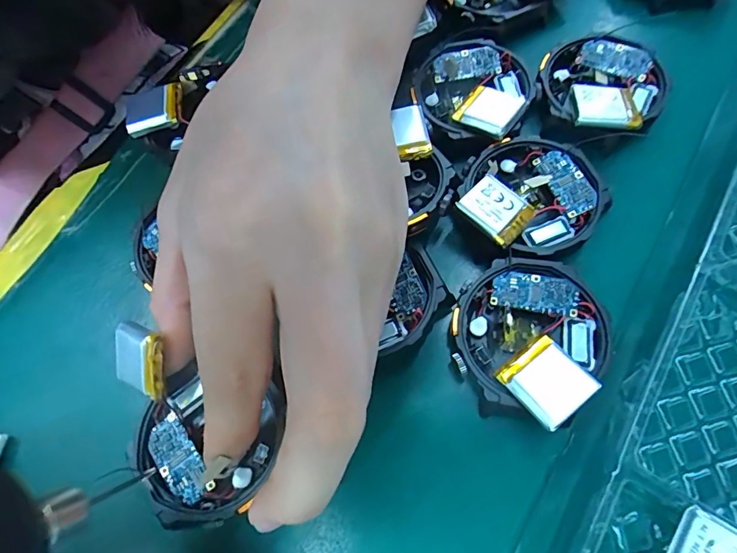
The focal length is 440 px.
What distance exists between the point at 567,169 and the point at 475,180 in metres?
0.034

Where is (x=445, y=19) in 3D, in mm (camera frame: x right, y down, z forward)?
(35, -116, 197)

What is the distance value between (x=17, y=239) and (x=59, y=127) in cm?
16.5

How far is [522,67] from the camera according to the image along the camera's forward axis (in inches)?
7.18

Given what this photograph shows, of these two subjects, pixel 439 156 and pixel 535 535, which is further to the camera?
pixel 439 156

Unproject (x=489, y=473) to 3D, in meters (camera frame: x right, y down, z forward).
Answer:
(0.039, 0.063, 0.140)

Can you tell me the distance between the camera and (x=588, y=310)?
0.142 meters

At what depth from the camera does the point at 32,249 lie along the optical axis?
0.179m

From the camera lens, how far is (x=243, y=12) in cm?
22.1

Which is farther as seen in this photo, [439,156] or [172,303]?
[439,156]

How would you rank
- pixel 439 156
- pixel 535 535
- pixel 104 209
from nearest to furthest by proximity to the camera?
pixel 535 535 < pixel 439 156 < pixel 104 209

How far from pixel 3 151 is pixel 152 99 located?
0.661 ft

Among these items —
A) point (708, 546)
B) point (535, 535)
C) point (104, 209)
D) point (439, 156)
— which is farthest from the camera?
point (104, 209)

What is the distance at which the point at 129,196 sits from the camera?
188 mm

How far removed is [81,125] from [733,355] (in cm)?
38.4

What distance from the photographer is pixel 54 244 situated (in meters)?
0.180

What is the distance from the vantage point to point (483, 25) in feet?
0.631

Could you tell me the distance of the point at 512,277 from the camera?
149 mm

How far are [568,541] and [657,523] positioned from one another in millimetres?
25

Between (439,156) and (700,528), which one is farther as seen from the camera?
(439,156)

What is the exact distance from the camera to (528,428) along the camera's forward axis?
0.464 feet

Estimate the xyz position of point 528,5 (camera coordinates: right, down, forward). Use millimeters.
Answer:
(73, -123, 198)

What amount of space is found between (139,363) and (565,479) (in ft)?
0.444
